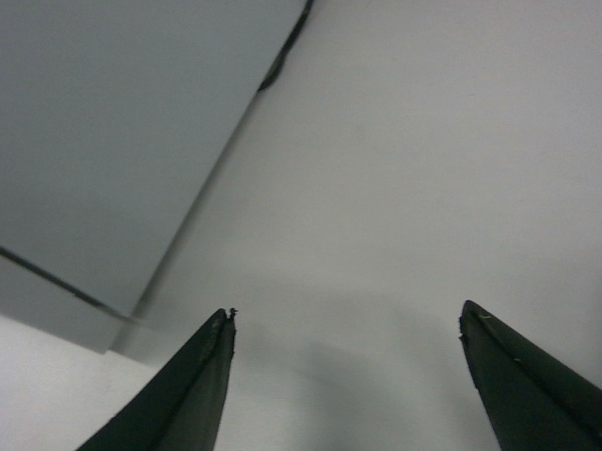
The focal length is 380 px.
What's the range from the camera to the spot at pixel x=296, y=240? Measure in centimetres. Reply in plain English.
Looks like 18.2cm.
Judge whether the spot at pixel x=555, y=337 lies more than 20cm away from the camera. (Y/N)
N
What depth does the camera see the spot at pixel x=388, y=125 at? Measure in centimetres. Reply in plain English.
I'd say 20.8cm.
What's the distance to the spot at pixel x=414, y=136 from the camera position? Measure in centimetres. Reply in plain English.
Around 19.9cm.
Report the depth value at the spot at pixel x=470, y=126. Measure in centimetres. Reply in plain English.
That's 19.2cm.
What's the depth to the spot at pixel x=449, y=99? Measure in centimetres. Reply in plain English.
I'd say 20.7cm.
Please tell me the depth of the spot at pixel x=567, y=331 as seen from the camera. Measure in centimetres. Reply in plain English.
That's 12.7cm.
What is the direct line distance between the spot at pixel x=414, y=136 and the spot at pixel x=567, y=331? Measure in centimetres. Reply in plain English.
Roughly 11.5cm.
